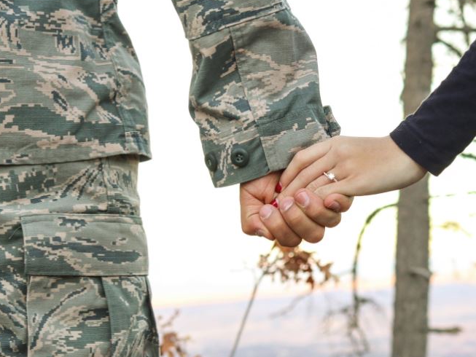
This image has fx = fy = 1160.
Q1. Estimate the distance from the camera to the pocket flap at x=84, y=245. Roughly is fine. Spell it out.
A1. Five feet

